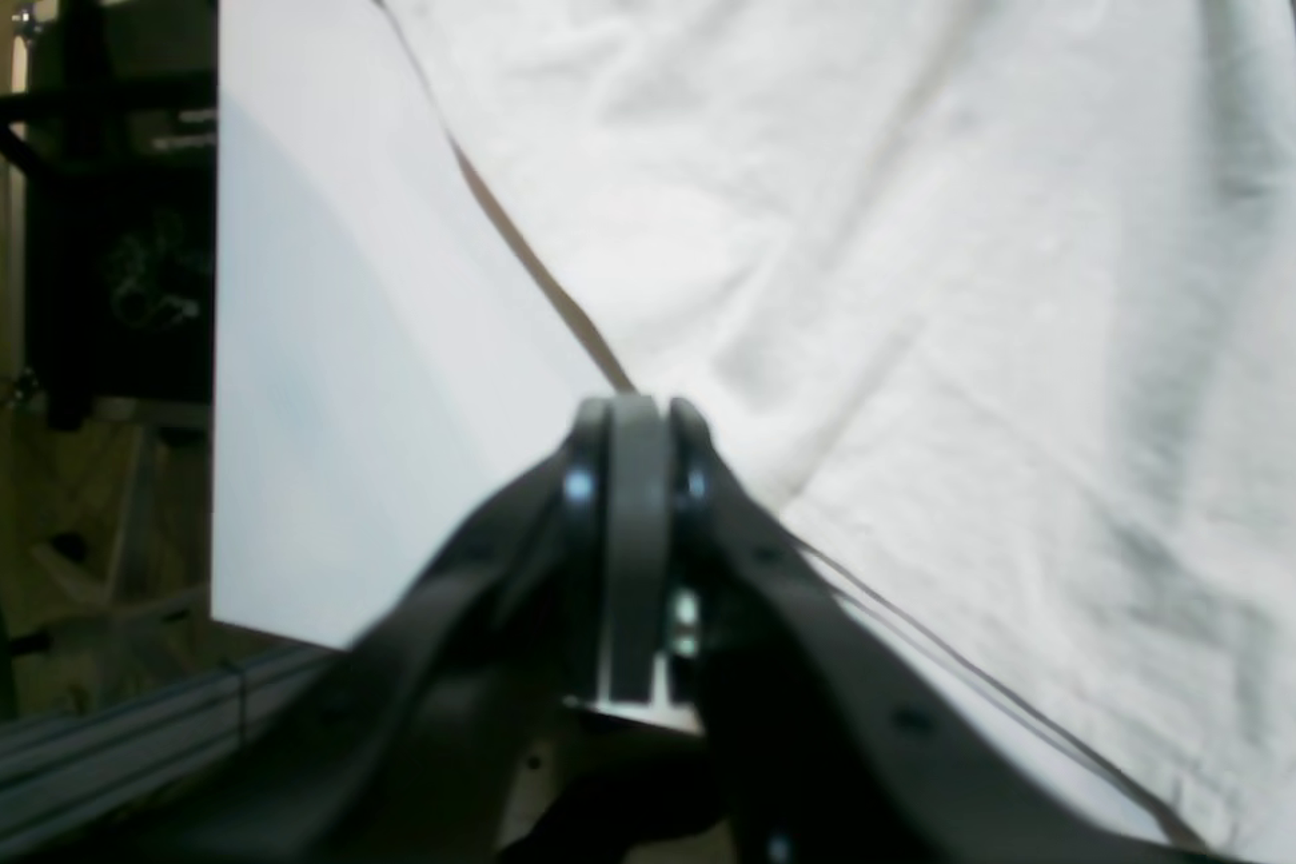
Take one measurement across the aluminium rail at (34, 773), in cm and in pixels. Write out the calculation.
True span ≈ 7.4 cm
Edge pixels: (18, 721), (55, 836)
Span in pixels = sqrt((55 - 18)^2 + (836 - 721)^2) = 121 px
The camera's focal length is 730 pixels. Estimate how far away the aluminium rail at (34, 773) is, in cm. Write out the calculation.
Distance = focal length * true span / span in pixels = 730 * 7.4 / 121 = 44.6 cm
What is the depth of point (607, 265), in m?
0.204
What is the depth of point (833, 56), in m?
0.177
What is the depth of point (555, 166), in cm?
20.8
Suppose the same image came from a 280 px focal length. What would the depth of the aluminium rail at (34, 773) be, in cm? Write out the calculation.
Distance = focal length * true span / span in pixels = 280 * 7.4 / 121 = 17.1 cm
